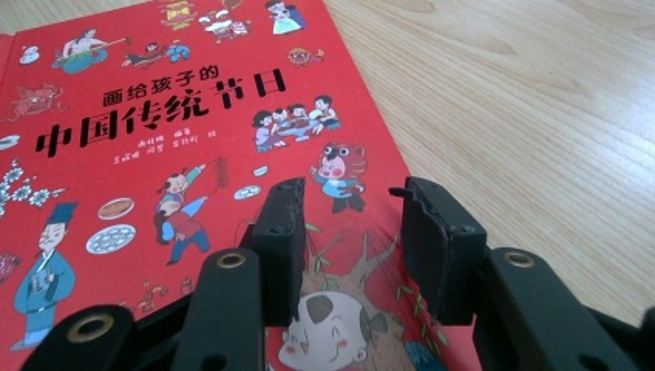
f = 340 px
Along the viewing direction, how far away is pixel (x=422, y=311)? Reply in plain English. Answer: Somewhere near 10.0 centimeters.
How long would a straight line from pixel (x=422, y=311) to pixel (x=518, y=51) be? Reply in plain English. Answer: It comes to 14.0 centimeters.
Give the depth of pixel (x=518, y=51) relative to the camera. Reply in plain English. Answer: Somewhere near 16.6 centimeters.
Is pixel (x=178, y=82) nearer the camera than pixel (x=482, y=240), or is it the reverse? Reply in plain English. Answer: Pixel (x=482, y=240) is the nearer one.
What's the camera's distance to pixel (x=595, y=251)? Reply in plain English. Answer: Pixel (x=595, y=251) sits about 11.6 centimeters away.
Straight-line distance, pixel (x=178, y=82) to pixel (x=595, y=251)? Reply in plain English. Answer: Just about 18.1 centimeters.
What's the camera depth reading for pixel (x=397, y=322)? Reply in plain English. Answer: Approximately 9.9 centimeters.
